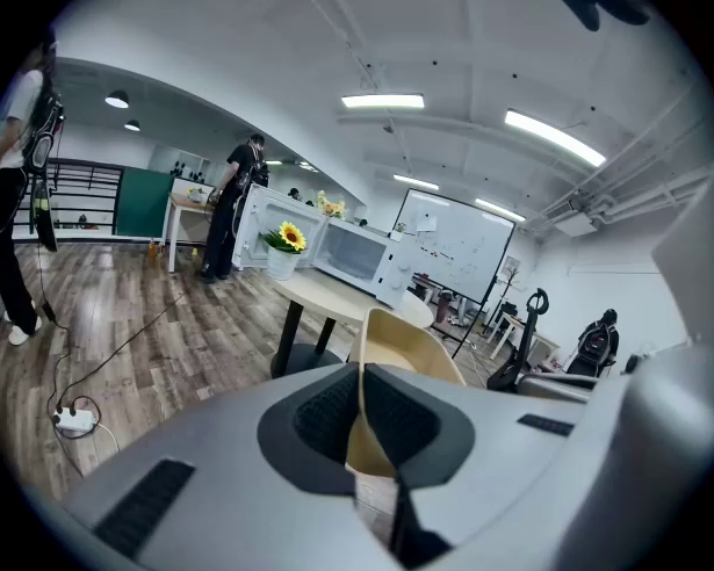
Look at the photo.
> I'm trying to tell which is farther from the camera, the container at pixel (408, 356) or the spot at pixel (453, 204).
spot at pixel (453, 204)
> I'm trying to tell which is farther from the camera, the spot at pixel (289, 147) or the spot at pixel (345, 419).
spot at pixel (289, 147)
> I'm trying to tell which is farther from the camera, the spot at pixel (240, 235) or the spot at pixel (415, 400).
spot at pixel (240, 235)
> I'm trying to tell which is farther from the camera, the spot at pixel (451, 326) or the spot at pixel (337, 376).
spot at pixel (451, 326)
> How long would a straight line from the container at pixel (408, 356) to the spot at pixel (345, 419) be (inches)? Digits only.
4.9
